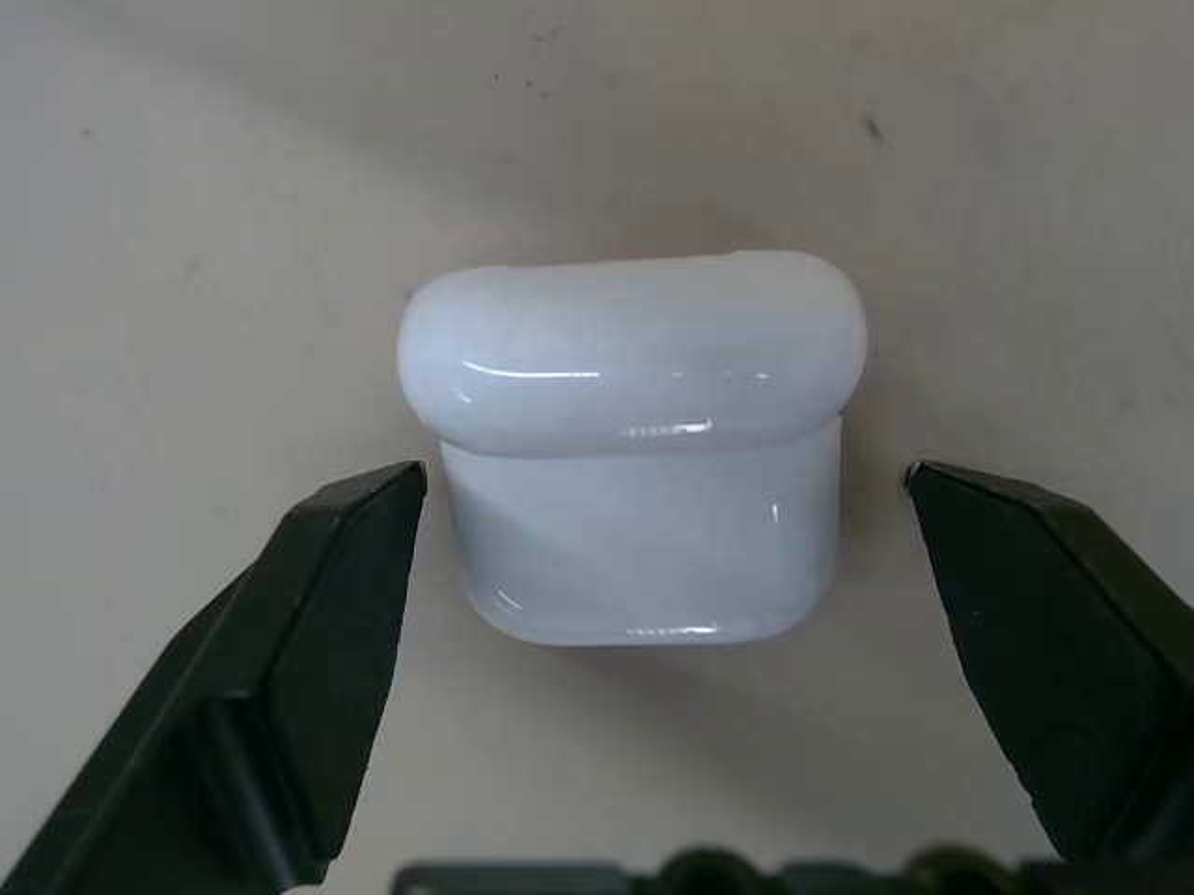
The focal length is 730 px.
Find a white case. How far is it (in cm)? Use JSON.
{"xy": [637, 450], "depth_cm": 8.2}
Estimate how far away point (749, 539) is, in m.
0.09
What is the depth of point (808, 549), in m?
0.09
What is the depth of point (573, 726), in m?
0.10
